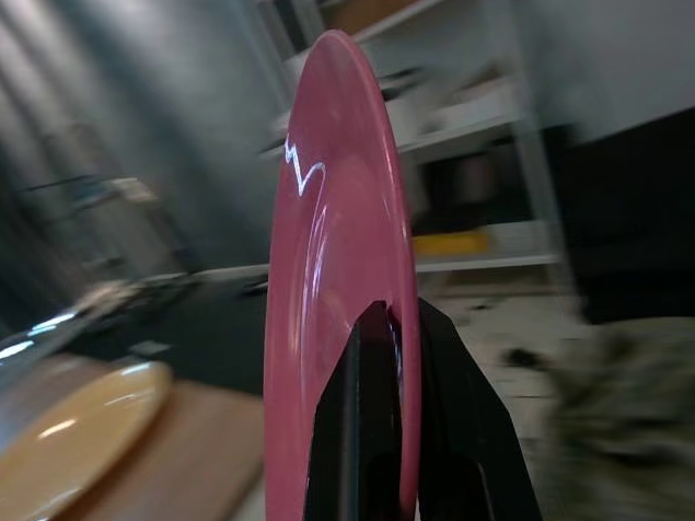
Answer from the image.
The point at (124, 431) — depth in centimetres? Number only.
39.6
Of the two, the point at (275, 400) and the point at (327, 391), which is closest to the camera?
point at (327, 391)
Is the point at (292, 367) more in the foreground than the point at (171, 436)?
Yes
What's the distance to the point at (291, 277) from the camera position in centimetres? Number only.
20.6
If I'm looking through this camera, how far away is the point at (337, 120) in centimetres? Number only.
14.5
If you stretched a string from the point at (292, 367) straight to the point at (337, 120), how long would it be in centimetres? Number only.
11.1
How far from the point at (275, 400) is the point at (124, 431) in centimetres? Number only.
27.2
